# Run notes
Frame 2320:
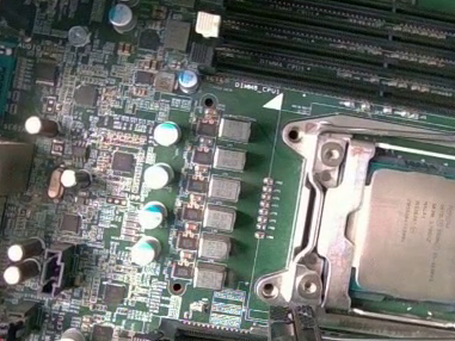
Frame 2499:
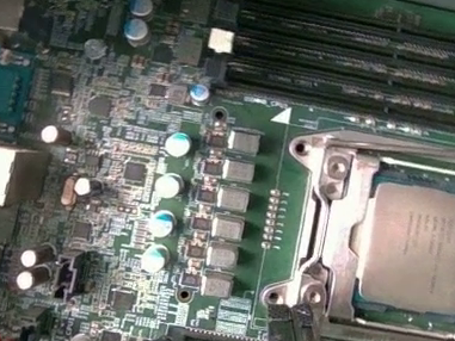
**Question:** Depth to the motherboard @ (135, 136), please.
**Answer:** approximately 17.5 centimeters

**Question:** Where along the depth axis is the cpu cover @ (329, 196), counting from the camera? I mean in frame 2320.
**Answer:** approximately 16.3 centimeters

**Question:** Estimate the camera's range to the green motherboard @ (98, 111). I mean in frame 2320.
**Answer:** approximately 16.9 centimeters

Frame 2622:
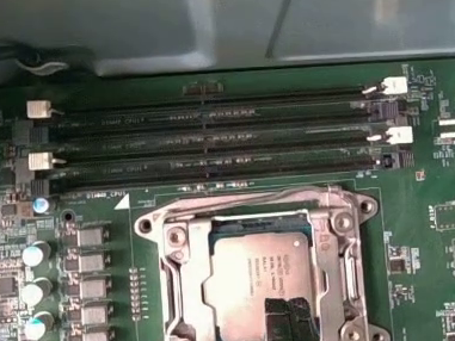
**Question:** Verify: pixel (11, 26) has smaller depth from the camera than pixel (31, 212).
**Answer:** yes

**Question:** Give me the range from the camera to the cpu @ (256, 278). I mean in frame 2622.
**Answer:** approximately 19.5 centimeters

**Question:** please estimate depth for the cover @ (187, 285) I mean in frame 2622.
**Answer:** approximately 19.7 centimeters

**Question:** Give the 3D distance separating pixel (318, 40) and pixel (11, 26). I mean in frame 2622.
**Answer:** approximately 10.4 centimeters

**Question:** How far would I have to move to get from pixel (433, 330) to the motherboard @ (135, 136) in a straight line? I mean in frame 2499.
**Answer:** approximately 12.9 centimeters

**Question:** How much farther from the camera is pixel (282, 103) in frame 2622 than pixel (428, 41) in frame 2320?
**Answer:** 3.6 centimeters

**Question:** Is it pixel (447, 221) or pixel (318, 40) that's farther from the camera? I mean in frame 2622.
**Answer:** pixel (447, 221)

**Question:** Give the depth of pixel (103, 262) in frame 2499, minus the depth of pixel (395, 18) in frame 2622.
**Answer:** 2.6 centimeters

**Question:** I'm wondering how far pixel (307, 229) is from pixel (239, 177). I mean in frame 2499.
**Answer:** approximately 3.1 centimeters

